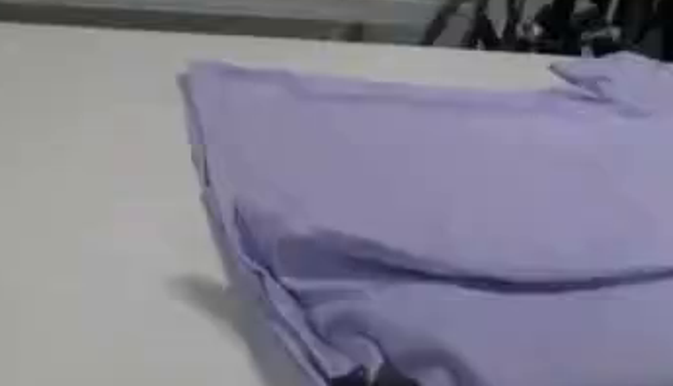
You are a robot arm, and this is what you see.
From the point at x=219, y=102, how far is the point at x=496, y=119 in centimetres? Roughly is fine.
19
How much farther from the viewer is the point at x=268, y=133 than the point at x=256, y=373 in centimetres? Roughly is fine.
16
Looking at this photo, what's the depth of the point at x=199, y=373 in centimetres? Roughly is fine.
23
